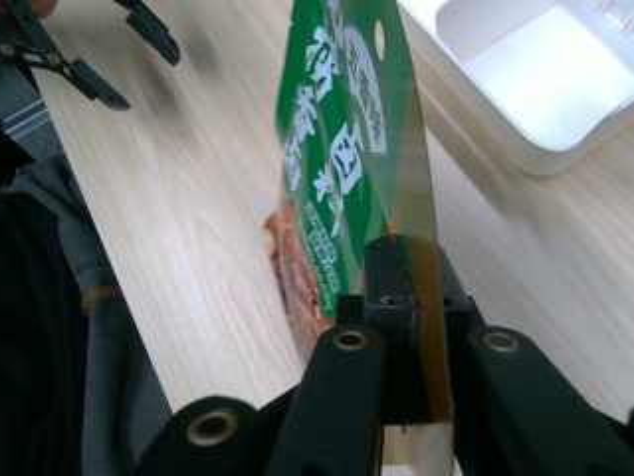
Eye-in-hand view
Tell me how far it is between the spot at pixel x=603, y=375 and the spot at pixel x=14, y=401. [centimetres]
42 centimetres

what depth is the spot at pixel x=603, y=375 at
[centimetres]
23 centimetres

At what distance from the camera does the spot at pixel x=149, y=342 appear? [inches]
12 inches

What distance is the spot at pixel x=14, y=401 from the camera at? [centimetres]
36 centimetres

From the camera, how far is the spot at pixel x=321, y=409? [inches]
2 inches

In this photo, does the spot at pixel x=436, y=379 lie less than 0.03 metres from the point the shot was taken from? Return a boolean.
false

